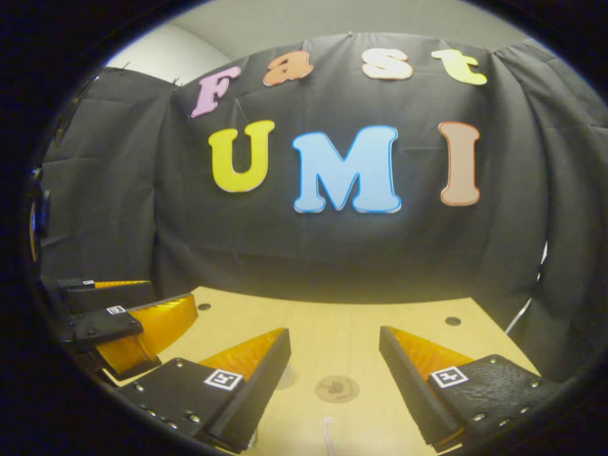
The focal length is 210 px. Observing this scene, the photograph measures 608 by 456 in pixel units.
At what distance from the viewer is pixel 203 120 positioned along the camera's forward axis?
0.580 metres

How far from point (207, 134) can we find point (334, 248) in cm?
57.1

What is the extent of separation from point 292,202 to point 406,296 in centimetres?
43.5

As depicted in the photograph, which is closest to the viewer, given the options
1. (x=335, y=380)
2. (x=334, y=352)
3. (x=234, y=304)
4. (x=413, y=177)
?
(x=335, y=380)

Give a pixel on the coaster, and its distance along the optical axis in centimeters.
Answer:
[337,388], 24.8 centimeters

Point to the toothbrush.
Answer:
(329,442)

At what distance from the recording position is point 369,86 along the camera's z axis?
1.427ft

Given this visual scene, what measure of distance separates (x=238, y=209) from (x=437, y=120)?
2.026 ft

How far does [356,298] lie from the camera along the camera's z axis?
56.4 cm

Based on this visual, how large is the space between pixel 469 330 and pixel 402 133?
1.845ft

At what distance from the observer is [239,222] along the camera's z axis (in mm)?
622

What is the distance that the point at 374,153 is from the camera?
476 millimetres

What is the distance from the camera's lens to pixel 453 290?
49.9 cm

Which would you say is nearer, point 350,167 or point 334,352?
point 334,352

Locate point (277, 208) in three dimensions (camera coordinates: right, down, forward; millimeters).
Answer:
(-71, -61, 579)

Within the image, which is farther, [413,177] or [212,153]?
[212,153]

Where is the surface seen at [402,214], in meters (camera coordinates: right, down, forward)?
(0.244, -0.042, 0.494)

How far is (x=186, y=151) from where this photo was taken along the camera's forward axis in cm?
62.8

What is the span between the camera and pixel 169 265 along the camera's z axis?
29.81 inches
